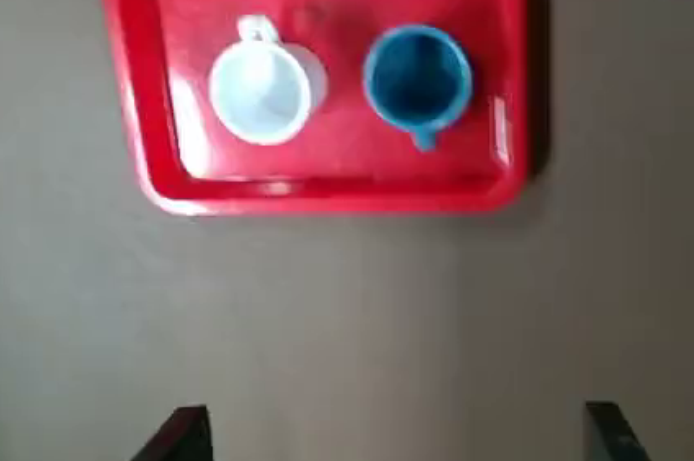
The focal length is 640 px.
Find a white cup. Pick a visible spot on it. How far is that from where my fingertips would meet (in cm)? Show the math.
Where the fingertips would meet: pixel (402, 409), depth ≈ 15.6 cm
White cup: pixel (265, 79), depth ≈ 50.1 cm
Forward = object depth − fingertip depth = 50.1 − 15.6 = 34.5 cm
Right of the fingertips ≈ -12.7 cm
Down from the fingertips ≈ -14.0 cm
Distance = √(forward² + right² + down²) = √(34.5² + (-12.7)² + (-14.0)²) = 39.3 cm
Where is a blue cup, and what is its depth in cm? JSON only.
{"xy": [414, 71], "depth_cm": 50.7}
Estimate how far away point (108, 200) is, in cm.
57.9
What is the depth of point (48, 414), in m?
0.657
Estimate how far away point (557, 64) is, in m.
0.498
